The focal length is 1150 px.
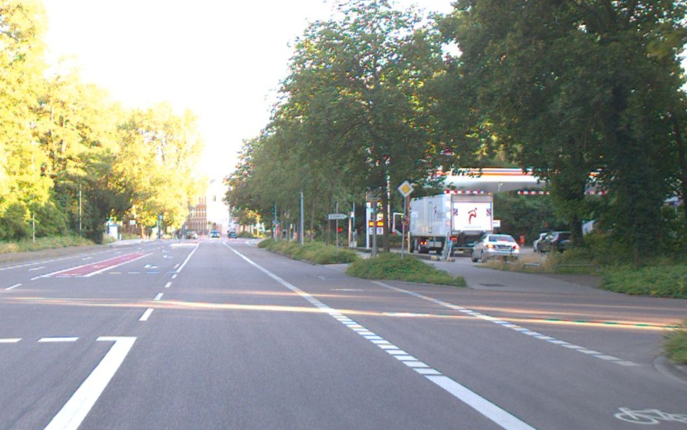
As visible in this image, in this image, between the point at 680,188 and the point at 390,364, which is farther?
the point at 680,188

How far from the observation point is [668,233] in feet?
144

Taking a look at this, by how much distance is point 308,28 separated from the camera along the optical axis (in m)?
43.4

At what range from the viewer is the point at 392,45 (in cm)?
3916

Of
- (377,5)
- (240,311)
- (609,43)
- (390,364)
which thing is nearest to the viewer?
(390,364)

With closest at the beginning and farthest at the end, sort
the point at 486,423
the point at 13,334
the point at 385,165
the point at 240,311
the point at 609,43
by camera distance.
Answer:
1. the point at 486,423
2. the point at 13,334
3. the point at 240,311
4. the point at 609,43
5. the point at 385,165

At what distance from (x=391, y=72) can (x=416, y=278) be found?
7543mm

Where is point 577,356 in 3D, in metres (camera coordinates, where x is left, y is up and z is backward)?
(-3.06, -1.76, -15.39)

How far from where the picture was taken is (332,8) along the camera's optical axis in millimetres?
41724

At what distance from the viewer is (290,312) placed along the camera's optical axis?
71.0 ft

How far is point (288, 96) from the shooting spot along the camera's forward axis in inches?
1632

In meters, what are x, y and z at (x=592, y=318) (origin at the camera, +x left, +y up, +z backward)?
(-4.72, -1.88, -22.39)

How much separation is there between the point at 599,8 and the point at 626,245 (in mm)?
9050

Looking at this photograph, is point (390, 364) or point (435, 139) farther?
point (435, 139)

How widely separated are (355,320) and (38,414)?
11269 millimetres

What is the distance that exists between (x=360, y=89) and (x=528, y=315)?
67.1ft

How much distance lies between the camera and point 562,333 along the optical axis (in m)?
19.1

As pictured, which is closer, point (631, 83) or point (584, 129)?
point (631, 83)

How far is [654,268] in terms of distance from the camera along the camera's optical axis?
3341cm

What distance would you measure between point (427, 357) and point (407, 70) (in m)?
29.0

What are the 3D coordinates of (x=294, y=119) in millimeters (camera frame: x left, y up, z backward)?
(1803, 3316, -42131)

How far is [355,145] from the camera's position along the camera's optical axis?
129 ft

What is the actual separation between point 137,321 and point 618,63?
72.8 feet
